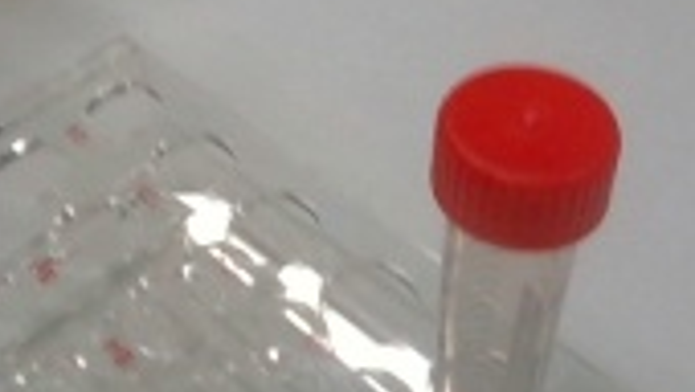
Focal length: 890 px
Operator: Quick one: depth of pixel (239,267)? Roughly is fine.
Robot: 16 centimetres
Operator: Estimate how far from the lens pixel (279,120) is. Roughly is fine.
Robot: 29 centimetres
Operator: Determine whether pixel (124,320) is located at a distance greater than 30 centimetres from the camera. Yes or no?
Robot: No
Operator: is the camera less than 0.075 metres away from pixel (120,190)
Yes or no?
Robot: No
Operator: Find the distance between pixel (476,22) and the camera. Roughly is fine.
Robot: 31 centimetres
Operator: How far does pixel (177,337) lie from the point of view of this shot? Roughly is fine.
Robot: 15 centimetres
